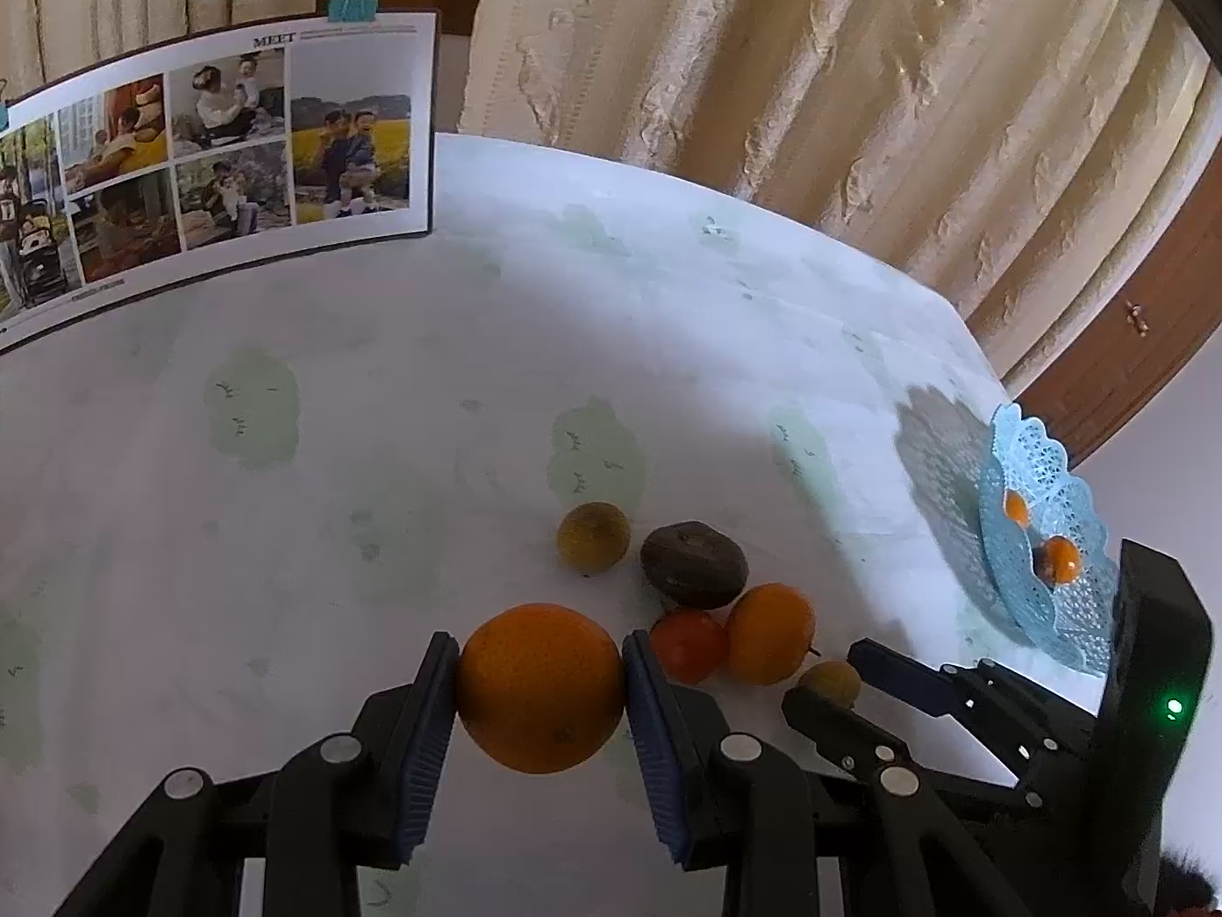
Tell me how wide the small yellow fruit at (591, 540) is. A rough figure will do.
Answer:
0.03 metres
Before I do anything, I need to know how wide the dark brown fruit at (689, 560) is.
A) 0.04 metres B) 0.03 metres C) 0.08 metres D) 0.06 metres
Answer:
A) 0.04 metres
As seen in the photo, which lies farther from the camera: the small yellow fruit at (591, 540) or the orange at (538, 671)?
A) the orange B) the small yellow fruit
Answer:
B) the small yellow fruit
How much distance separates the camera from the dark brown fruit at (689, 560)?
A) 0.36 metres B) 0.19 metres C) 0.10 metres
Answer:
B) 0.19 metres
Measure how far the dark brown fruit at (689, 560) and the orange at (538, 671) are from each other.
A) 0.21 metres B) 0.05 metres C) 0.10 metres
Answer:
C) 0.10 metres
